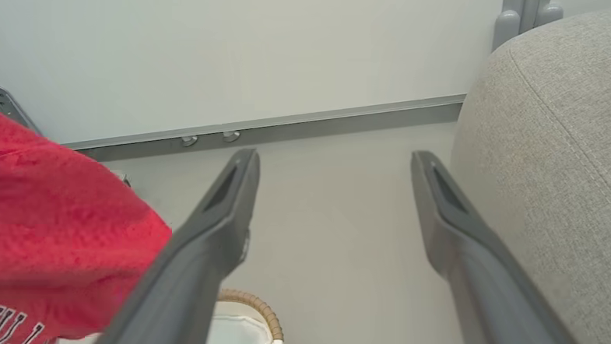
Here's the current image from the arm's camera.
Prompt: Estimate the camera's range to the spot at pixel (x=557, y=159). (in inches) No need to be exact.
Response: about 11 in

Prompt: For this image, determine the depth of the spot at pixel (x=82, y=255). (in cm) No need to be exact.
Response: about 23 cm

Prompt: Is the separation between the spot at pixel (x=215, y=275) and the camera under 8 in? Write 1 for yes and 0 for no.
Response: 1

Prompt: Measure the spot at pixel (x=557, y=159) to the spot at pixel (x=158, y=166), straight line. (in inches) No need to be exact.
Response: about 31 in

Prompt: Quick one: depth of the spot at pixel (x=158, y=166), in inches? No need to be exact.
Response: about 34 in

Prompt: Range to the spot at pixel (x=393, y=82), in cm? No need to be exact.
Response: about 71 cm

